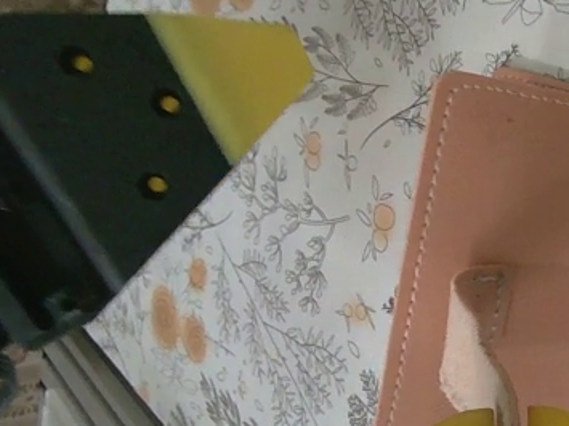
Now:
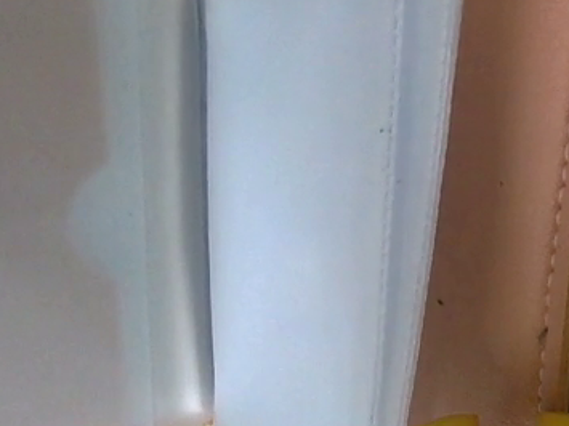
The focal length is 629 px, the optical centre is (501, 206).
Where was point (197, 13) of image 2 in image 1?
hidden
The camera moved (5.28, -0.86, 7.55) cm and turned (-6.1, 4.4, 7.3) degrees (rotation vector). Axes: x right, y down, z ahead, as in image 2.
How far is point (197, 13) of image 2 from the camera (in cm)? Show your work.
Same point in image 1: hidden, so can't triangulate
Estimated depth ≈ 11.0 cm
